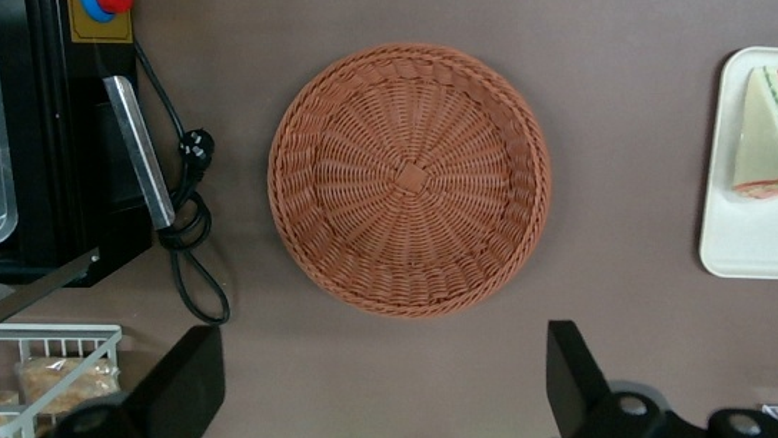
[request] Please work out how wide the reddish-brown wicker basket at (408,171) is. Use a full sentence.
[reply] Edge to edge, the reddish-brown wicker basket at (408,171) spans 29.0cm.
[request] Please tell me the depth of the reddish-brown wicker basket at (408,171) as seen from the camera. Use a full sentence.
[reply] In camera coordinates, the reddish-brown wicker basket at (408,171) has a depth of 61.5cm.
